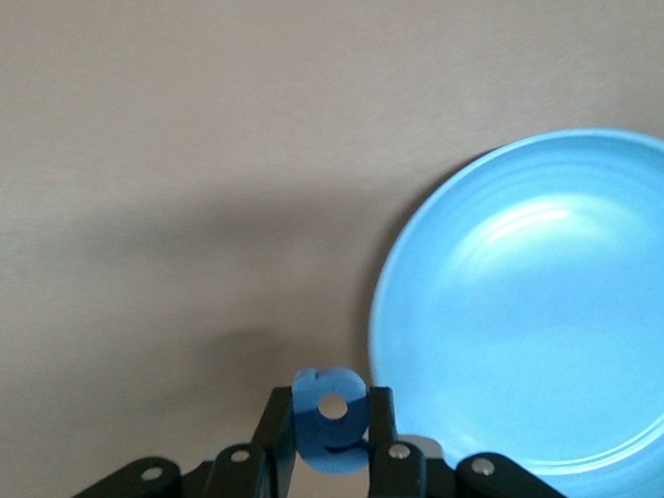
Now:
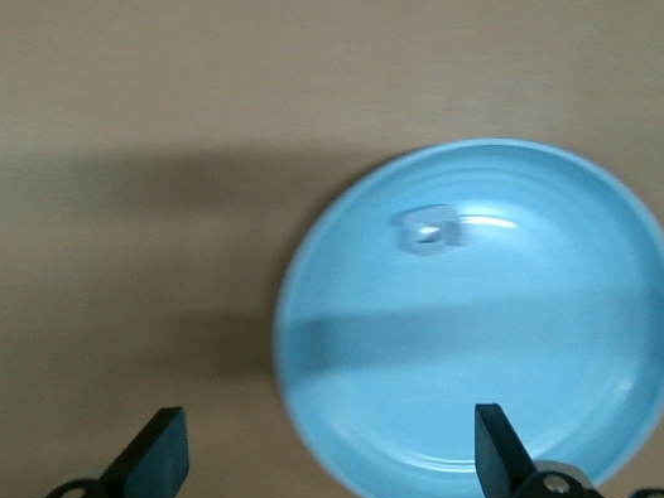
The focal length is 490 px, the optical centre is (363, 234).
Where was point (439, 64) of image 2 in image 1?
[482, 72]
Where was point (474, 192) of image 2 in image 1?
[538, 187]
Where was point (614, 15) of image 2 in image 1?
out of view
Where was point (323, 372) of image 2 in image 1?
[423, 389]
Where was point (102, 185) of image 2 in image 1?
[184, 244]
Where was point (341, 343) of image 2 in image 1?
[435, 358]
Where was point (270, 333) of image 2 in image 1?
[363, 359]
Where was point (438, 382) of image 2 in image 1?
[537, 381]
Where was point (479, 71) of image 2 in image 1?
[521, 71]
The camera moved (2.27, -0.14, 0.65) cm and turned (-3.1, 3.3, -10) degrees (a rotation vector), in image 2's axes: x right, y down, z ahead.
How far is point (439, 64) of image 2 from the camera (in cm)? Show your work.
Match in image 1: (482, 72)
Lens distortion: small
With the camera's turn undone = (482, 72) rotated by (3.1, -3.3, 10) degrees = (483, 66)
Parallax in x = 483 - 439 = 44 px
Pixels from centre = 483 - 363 = 120 px
Depth = (focal length * move right - pixels from centre * move ahead) / parallax = (490 * 2.27 - 120 * 0.65) / 44 = (1112.3 - 78) / 44 = 1034.3 / 44 = 23.5 cm
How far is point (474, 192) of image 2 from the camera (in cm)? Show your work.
Match in image 1: (538, 187)
Lens distortion: small
With the camera's turn undone = (538, 187) rotated by (3.1, -3.3, 10) degrees = (515, 190)
Parallax in x = 515 - 474 = 41 px
Pixels from centre = 515 - 363 = 152 px
Depth = (focal length * move right - pixels from centre * move ahead) / parallax = (490 * 2.27 - 152 * 0.65) / 41 = (1112.3 - 98.8) / 41 = 1013.5 / 41 = 24.7 cm
